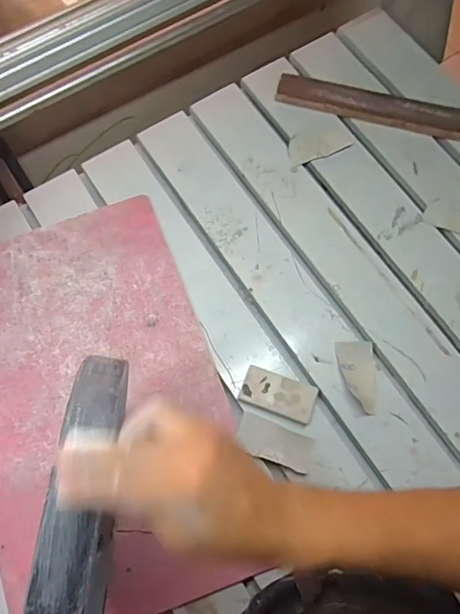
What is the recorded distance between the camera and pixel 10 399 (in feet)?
1.861

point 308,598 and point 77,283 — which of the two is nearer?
point 308,598

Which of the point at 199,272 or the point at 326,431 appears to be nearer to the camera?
the point at 326,431

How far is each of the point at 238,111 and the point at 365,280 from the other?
344 mm

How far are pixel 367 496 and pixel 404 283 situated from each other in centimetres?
43.5

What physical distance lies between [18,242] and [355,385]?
1.724 feet

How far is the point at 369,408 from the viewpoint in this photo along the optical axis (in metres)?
0.601

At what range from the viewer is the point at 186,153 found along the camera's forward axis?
72.6 cm

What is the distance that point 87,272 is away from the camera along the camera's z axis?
2.083ft

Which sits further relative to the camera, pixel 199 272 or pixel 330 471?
pixel 199 272

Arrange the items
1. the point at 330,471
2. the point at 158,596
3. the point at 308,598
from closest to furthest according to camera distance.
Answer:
the point at 308,598
the point at 158,596
the point at 330,471

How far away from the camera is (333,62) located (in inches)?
30.79

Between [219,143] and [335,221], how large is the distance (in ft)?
0.739

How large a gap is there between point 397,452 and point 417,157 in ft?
1.470

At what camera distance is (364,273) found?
0.666 meters

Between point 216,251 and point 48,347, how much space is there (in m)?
0.280

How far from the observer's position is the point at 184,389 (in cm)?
59.0

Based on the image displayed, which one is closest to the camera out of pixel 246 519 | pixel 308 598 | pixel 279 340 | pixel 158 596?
pixel 246 519

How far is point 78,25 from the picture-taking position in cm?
53.2

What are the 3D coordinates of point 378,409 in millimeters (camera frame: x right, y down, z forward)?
(199, 140, 609)

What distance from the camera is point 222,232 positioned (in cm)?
68.2

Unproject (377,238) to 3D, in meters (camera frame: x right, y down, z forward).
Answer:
(0.220, -0.101, 0.699)

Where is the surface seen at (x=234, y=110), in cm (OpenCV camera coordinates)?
(0.5, -31.8, 75.1)
